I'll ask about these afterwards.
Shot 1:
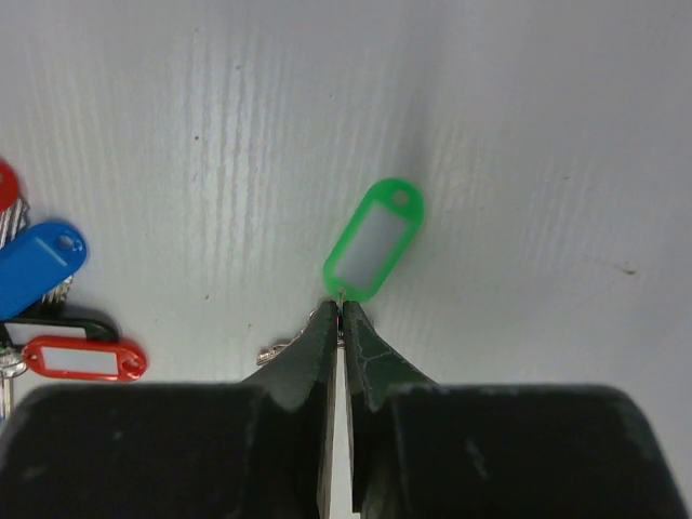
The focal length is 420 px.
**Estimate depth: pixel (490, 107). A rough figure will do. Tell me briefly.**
The distance from the camera to pixel (490, 107) is 13 centimeters.

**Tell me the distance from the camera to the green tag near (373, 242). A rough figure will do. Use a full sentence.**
From the lens, the green tag near (373, 242) is about 15 centimeters away.

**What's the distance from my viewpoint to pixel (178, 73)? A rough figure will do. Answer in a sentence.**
The distance between the camera and pixel (178, 73) comes out to 14 centimeters.

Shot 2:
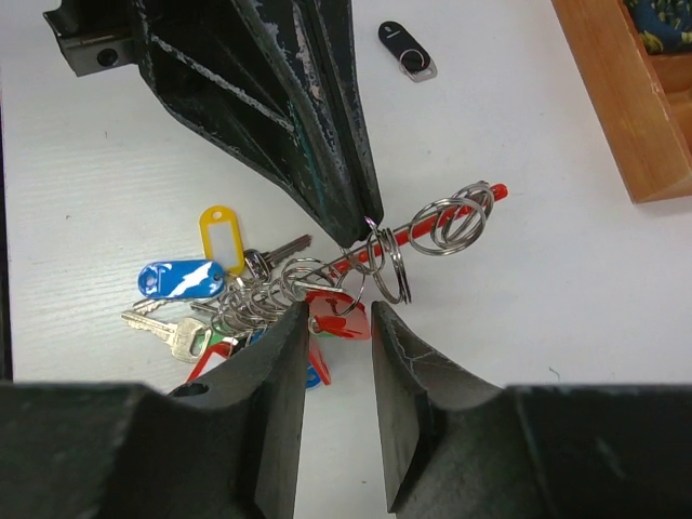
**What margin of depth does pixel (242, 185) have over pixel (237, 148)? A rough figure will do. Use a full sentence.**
The distance from the camera to pixel (242, 185) exceeds that to pixel (237, 148) by 14 centimeters.

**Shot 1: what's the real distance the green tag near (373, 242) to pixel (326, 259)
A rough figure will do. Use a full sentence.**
In the real scene, the green tag near (373, 242) and pixel (326, 259) are separated by 2 centimeters, point to point.

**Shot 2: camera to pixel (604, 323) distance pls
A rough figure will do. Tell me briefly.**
The image puts pixel (604, 323) at a depth of 28 centimeters.

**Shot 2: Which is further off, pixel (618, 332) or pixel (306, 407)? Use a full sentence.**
Seen from the camera, of pixel (618, 332) and pixel (306, 407) the further one is pixel (618, 332).

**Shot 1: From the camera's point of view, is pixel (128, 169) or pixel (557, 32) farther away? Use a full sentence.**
Between pixel (128, 169) and pixel (557, 32), the one that lies farther from the camera is pixel (128, 169).

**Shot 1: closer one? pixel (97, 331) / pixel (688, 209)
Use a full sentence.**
Of the two, pixel (97, 331) and pixel (688, 209), the one nearest the camera is pixel (688, 209).

